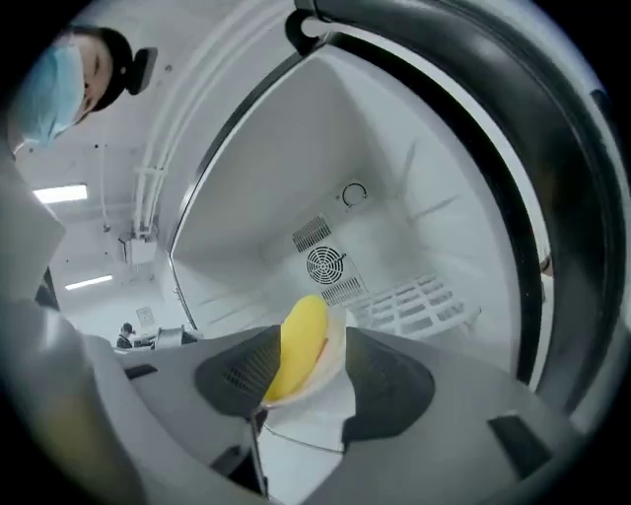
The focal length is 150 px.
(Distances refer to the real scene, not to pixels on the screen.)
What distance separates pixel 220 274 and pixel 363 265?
11.67 inches

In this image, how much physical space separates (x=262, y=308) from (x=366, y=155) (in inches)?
14.69

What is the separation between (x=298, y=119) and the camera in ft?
0.39

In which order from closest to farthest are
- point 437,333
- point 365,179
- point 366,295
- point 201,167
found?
point 437,333 < point 201,167 < point 365,179 < point 366,295

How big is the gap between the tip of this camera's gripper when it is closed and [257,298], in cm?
27.0

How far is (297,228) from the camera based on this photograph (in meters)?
0.33

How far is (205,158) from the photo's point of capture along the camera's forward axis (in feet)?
0.43

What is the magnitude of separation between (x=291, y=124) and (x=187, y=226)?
0.652 ft

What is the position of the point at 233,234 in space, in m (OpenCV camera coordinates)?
(-0.156, -0.038, 0.278)

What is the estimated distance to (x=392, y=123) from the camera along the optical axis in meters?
0.07

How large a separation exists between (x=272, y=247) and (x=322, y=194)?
0.18m

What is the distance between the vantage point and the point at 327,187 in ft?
0.89

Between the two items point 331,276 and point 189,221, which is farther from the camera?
point 331,276

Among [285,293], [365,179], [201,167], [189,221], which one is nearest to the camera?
[201,167]

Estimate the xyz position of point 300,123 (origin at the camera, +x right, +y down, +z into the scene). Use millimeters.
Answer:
(-11, -132, 124)

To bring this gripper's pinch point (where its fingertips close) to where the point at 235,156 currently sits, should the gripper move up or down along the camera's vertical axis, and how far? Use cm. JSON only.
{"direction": "up", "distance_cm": 15.4}

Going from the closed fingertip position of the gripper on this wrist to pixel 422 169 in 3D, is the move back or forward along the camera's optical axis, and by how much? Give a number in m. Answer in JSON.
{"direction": "back", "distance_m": 0.026}

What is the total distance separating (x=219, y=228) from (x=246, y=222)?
0.05 m

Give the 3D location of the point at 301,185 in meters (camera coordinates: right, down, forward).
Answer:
(-0.016, -0.111, 0.235)

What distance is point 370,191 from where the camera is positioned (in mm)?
250

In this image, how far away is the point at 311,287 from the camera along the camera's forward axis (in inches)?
13.17

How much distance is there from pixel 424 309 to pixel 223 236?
33.0 centimetres

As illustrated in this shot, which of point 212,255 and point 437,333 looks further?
point 212,255

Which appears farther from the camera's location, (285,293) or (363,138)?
(285,293)

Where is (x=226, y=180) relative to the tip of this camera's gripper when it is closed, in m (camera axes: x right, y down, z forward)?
(-0.094, -0.139, 0.048)

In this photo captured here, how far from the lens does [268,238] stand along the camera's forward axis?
36.7 cm

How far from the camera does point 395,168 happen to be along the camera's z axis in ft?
0.41
